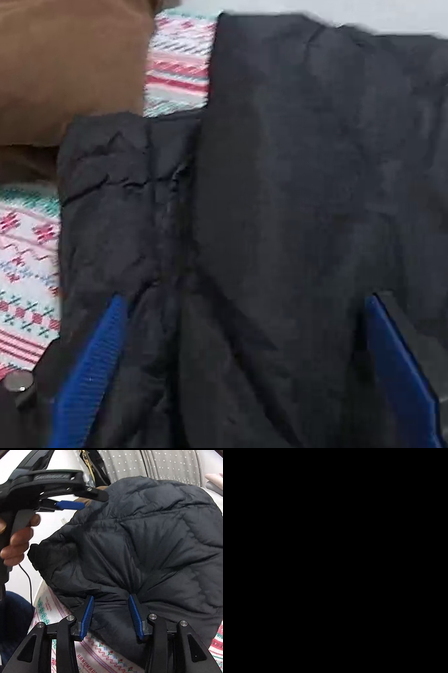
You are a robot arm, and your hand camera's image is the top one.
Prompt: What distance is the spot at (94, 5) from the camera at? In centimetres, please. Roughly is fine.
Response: 27cm, roughly.

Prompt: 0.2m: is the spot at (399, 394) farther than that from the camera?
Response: Nope.

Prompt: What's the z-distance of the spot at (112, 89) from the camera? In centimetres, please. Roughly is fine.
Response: I'd say 25cm.

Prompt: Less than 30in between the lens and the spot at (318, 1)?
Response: Yep.

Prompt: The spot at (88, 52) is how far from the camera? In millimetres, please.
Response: Close to 248mm.

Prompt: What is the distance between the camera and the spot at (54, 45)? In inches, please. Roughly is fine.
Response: About 9in from the camera.

